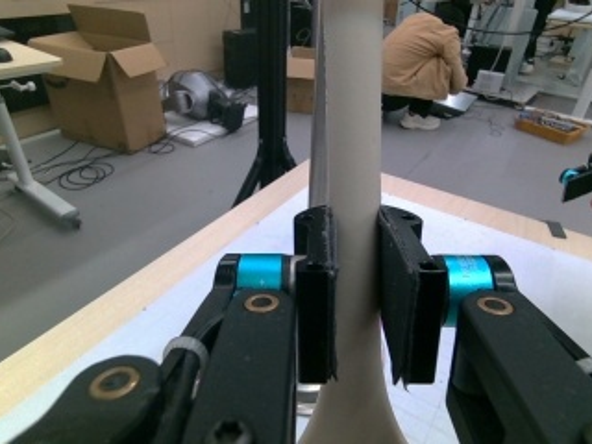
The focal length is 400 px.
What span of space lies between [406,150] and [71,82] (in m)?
1.830

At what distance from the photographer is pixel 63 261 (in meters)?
1.463

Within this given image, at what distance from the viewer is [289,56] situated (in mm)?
2713

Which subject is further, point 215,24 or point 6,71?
point 215,24

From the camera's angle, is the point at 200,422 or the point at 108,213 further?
the point at 108,213

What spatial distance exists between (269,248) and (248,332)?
0.476 meters

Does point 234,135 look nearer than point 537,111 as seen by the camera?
Yes

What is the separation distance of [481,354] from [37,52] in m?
1.692

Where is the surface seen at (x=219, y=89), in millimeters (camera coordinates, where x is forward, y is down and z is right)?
(2470, -807, -466)

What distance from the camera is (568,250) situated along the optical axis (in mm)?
576

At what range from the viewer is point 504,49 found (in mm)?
3126

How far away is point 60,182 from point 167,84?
925mm

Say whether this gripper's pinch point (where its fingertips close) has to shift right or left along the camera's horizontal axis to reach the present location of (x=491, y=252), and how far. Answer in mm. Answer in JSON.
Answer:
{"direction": "right", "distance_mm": 258}

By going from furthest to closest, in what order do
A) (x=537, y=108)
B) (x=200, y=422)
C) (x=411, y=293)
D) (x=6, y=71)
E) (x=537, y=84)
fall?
1. (x=537, y=84)
2. (x=537, y=108)
3. (x=6, y=71)
4. (x=411, y=293)
5. (x=200, y=422)

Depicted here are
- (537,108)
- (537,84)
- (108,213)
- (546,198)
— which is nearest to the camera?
(108,213)

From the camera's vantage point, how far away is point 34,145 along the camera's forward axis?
2225mm

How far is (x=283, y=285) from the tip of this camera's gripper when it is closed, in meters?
0.038

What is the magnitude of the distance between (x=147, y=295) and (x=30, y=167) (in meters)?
1.967

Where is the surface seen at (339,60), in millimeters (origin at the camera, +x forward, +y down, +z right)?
(92, -37, 10)

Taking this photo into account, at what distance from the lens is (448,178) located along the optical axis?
2.086m

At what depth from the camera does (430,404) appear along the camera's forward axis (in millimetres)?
358

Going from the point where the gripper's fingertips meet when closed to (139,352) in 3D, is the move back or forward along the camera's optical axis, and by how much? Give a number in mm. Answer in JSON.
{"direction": "forward", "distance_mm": 286}

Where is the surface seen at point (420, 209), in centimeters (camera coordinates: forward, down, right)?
(63.1, -1.9, 19.9)

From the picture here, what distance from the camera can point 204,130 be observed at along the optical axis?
2403 mm

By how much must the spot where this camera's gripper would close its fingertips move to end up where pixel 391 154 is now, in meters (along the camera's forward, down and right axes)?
(2.194, -0.399, 0.538)

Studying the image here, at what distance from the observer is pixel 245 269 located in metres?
0.082

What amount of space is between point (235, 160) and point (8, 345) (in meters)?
1.304
